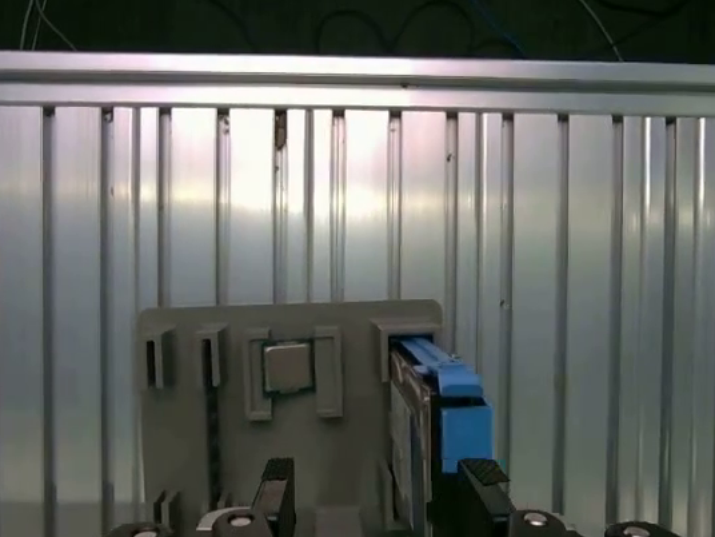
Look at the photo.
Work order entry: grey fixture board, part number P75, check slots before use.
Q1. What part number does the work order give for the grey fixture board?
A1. Part number P75

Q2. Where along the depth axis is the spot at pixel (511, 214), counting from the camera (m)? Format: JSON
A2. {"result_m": 0.378}

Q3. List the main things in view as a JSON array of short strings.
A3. ["ribbed metal surface", "grey board with raised brackets", "small square chip with a silvery top", "upright part with blue pieces", "black gripper fingers", "cables"]

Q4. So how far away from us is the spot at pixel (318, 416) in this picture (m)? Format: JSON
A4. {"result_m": 0.358}

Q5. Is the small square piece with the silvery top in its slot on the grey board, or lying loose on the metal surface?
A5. It is sitting between the raised brackets on the grey board.

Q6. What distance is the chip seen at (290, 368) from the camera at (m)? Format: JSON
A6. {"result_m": 0.350}

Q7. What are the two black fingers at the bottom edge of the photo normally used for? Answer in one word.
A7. Gripping

